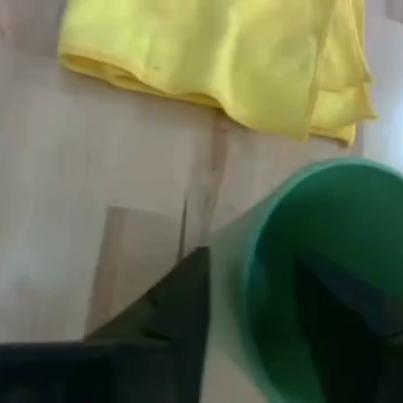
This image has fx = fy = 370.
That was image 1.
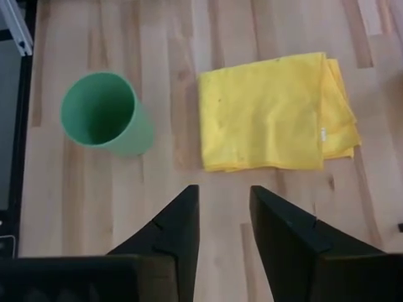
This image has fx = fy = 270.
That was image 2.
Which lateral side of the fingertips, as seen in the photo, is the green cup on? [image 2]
left
